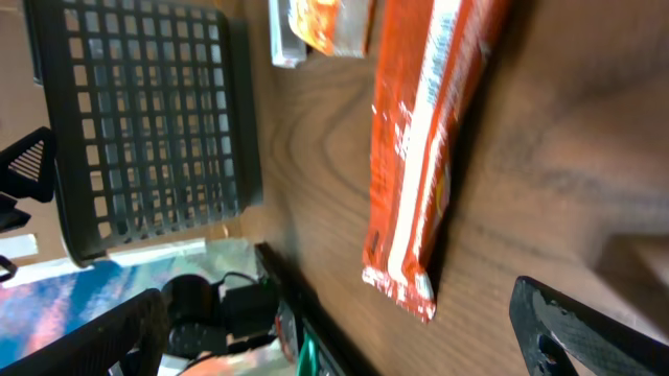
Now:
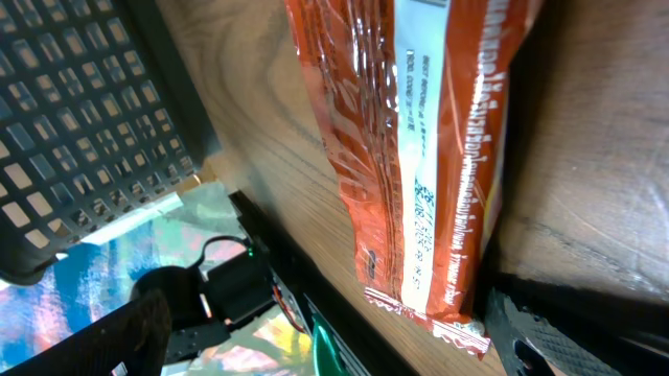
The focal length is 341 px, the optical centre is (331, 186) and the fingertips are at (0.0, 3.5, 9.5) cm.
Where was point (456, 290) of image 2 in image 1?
[420, 242]
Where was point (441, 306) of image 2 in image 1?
[410, 258]
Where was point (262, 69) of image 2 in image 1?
[323, 136]
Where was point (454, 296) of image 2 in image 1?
[418, 247]
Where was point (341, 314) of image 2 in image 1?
[330, 336]
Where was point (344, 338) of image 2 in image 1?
[329, 349]
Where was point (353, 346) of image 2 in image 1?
[335, 355]
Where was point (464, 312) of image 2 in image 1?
[421, 265]
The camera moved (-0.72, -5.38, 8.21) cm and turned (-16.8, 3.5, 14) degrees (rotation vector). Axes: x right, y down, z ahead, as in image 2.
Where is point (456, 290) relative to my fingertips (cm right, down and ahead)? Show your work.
Same point in image 1: (420, 242)
Lens distortion: small
Without the rotation = (420, 242) rotated by (16.8, -3.5, -14) degrees = (397, 122)
Disparity in y = 122 - 290 = -168 px
Pixels from centre = 122 - 186 = -64 px
Depth = (focal length * move down - pixels from centre * move ahead) / disparity = (341 * (-5.38) - (-64) * 8.21) / (-168) = (-1834.58 - (-525.44)) / (-168) = -1309.14 / (-168) = 7.8 cm
Right of the camera = (x - centre x) * depth / focal length = (456 - 331) * 7.8 / 341 = 2.9 cm
Down from the camera = (y - centre y) * depth / focal length = (290 - 186) * 7.8 / 341 = 2.4 cm
From the fingertips = (right, down, depth) - fingertips = (2.9, 2.4, 7.8) - (0.0, 3.5, 9.5) = (2.9, -1.1, -1.7) cm
Between the fingers? maybe
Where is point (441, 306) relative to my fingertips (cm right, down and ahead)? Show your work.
Same point in image 1: (410, 258)
Lens distortion: small
Without the rotation = (410, 258) rotated by (16.8, -3.5, -14) degrees = (390, 139)
Disparity in y = 139 - 306 = -167 px
Pixels from centre = 139 - 186 = -47 px
Depth = (focal length * move down - pixels from centre * move ahead) / disparity = (341 * (-5.38) - (-47) * 8.21) / (-167) = (-1834.58 - (-385.87)) / (-167) = -1448.71 / (-167) = 8.7 cm
Right of the camera = (x - centre x) * depth / focal length = (441 - 331) * 8.7 / 341 = 2.8 cm
Down from the camera = (y - centre y) * depth / focal length = (306 - 186) * 8.7 / 341 = 3.1 cm
From the fingertips = (right, down, depth) - fingertips = (2.8, 3.1, 8.7) - (0.0, 3.5, 9.5) = (2.8, -0.4, -0.8) cm
Between the fingers? maybe
